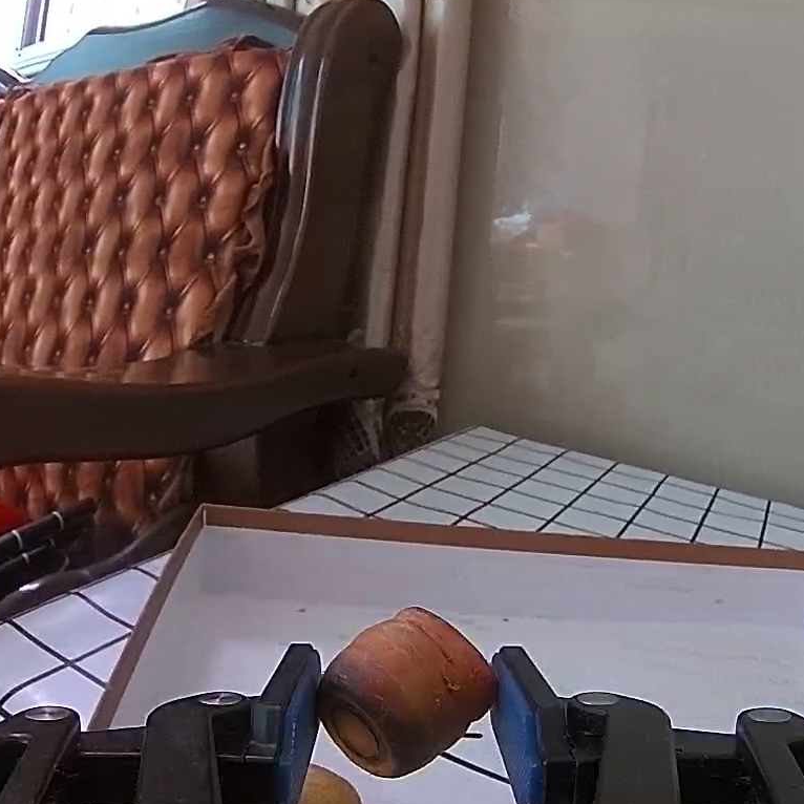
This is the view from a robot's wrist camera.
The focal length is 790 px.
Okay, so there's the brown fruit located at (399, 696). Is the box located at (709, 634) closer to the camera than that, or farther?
farther
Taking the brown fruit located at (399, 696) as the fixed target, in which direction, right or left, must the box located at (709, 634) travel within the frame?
left
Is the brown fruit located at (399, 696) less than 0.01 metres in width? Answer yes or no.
no
